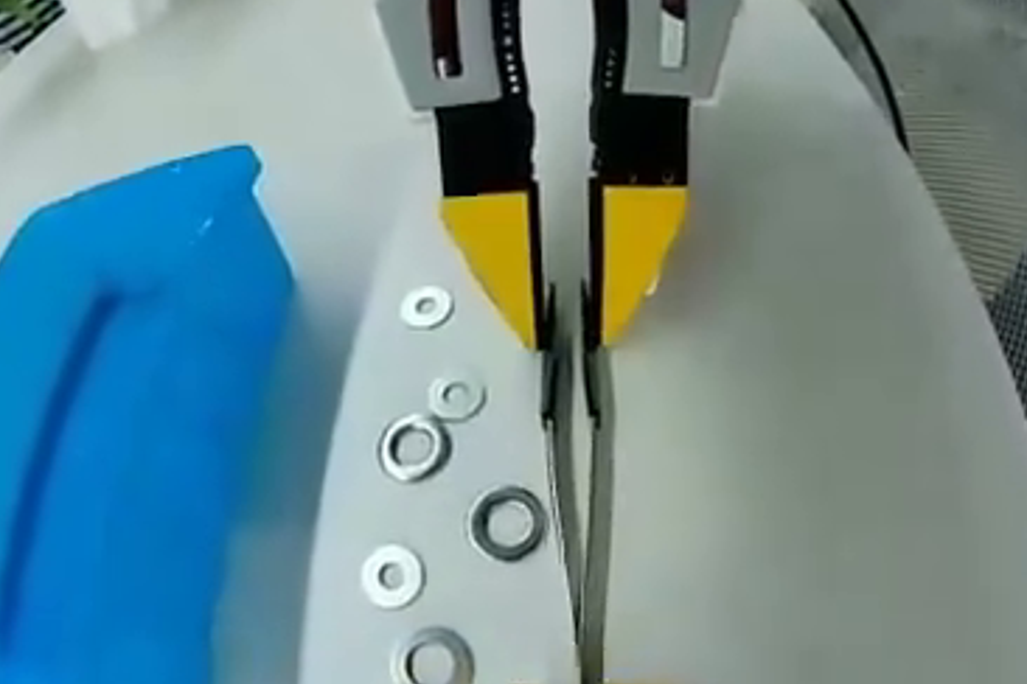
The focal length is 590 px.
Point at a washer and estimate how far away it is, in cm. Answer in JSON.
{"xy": [506, 548], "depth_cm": 14.0}
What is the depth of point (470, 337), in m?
0.17
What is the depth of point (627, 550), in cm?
14.0
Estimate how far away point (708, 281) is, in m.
0.18
